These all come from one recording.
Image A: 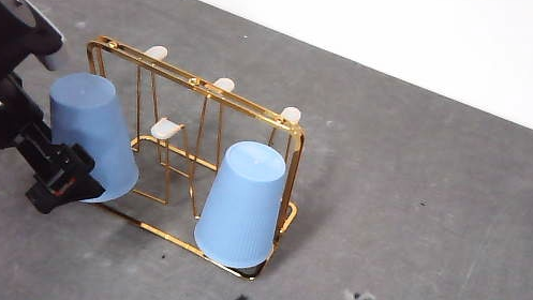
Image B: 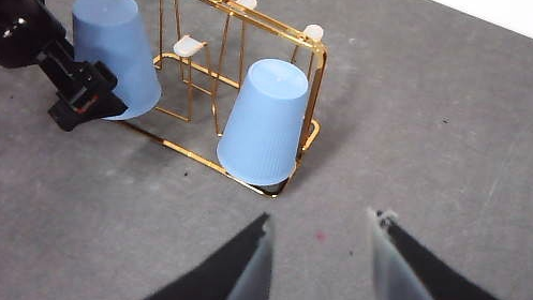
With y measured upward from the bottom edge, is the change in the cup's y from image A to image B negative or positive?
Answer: Positive.
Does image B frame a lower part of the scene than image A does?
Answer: Yes.
